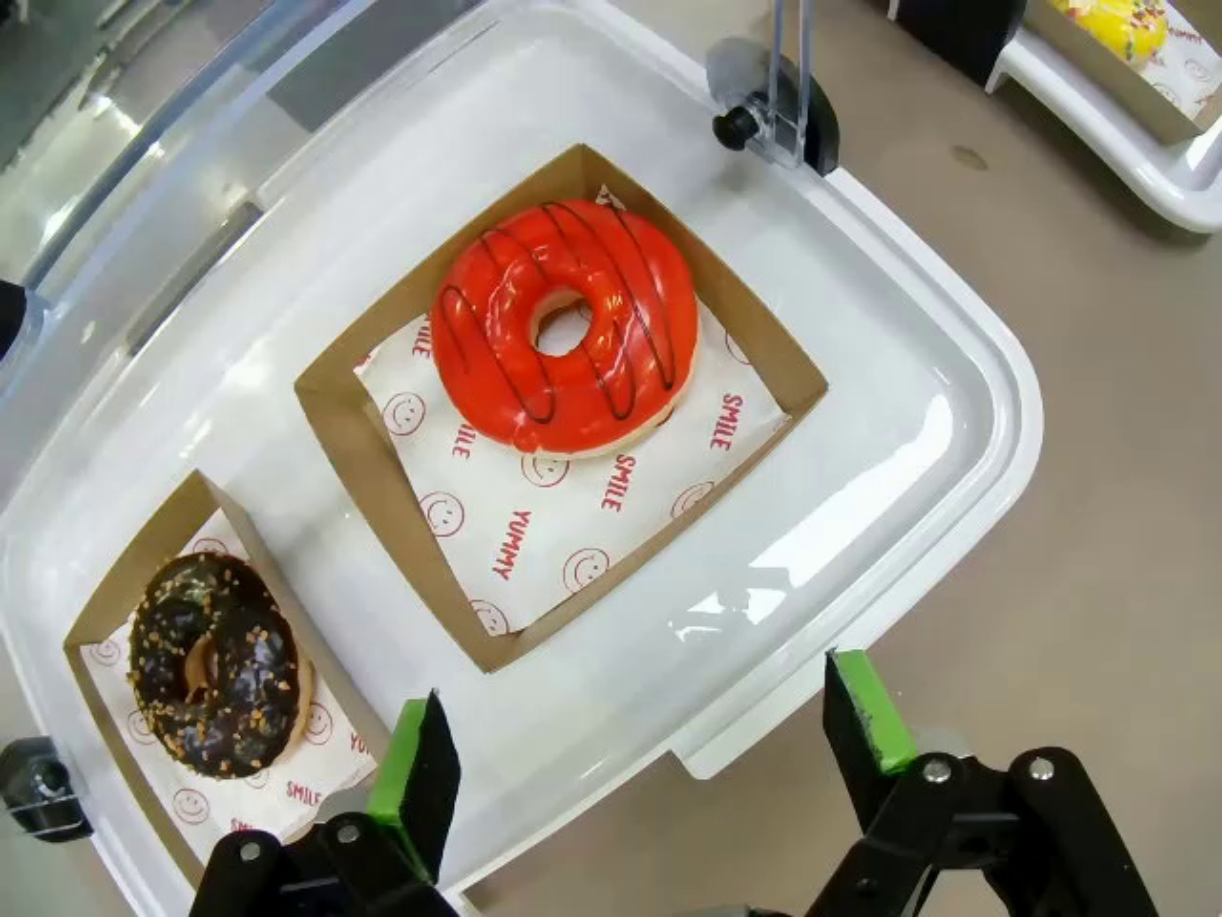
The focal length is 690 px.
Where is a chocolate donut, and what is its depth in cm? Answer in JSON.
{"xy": [222, 682], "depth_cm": 22.8}
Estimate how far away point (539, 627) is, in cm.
24.0
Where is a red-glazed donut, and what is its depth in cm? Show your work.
Location: (579, 402)
Endpoints: (434, 327), (697, 327)
Apparent size = 697 − 434 = 263 px
Actual size ≈ 9.0 cm
Depth = focal length × actual size / apparent size = 690 × 9.0 / 263 = 23.6 cm
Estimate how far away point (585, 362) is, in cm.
21.7
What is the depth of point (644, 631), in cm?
23.6
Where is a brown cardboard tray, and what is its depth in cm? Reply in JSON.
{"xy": [346, 419], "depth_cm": 25.1}
